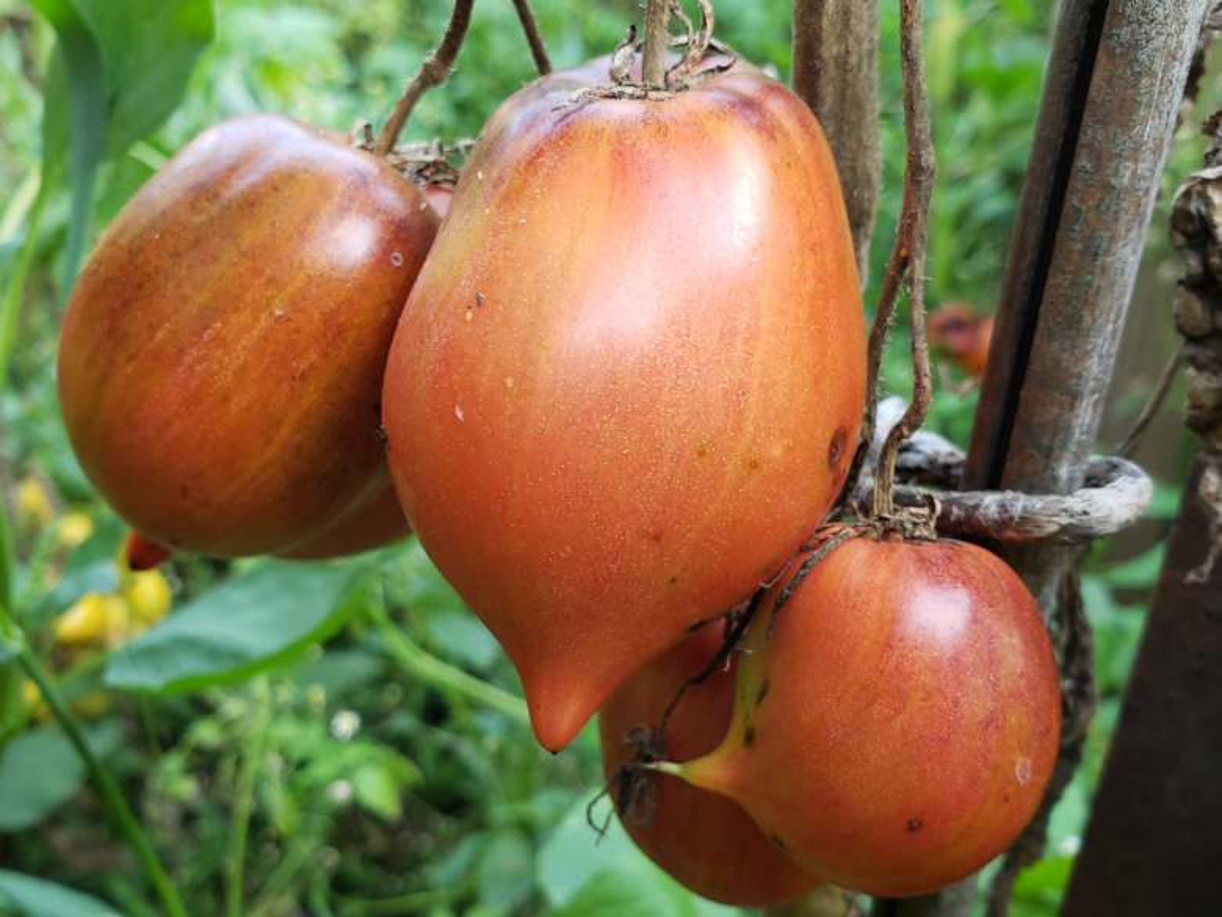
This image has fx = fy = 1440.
How far is the green leaf seen at x=240, y=627 from me, looking through this camera? Round it. Don't use digits.

thirty-seven centimetres

The small round tomato seen at x=893, y=717 from the green leaf seen at x=240, y=627, distance? Round it. Don't use digits.

twenty-one centimetres

the depth at the ripe red tomato seen at x=629, y=372? Round it. Don't use digits.

eighteen centimetres

Estimate, in the real 3D scene, the distance from the ripe red tomato seen at x=629, y=372 to pixel x=560, y=491. Round it. Don't use digits.

two centimetres

Has pixel x=945, y=692 got more than 47 centimetres of space between it and the camera? (yes/no)

no

Looking at this photo, what's the depth of pixel x=560, y=491? Round it. Don't use digits.

eighteen centimetres

